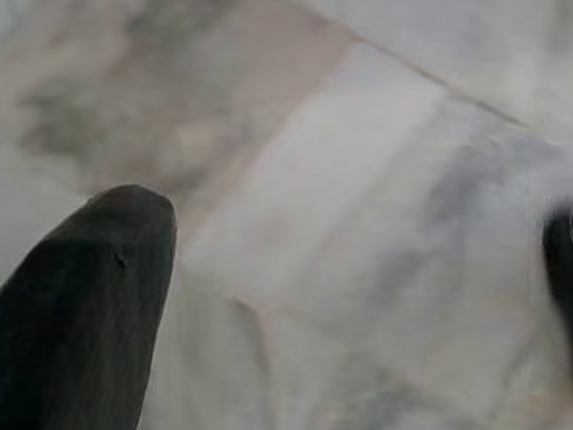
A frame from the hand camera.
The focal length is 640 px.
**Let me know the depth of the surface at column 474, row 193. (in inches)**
23.7

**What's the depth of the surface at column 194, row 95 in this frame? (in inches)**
27.0

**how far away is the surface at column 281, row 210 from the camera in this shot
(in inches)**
25.9

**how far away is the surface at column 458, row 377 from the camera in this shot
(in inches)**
23.9

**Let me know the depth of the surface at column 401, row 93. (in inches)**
24.4

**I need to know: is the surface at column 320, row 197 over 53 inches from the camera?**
No.

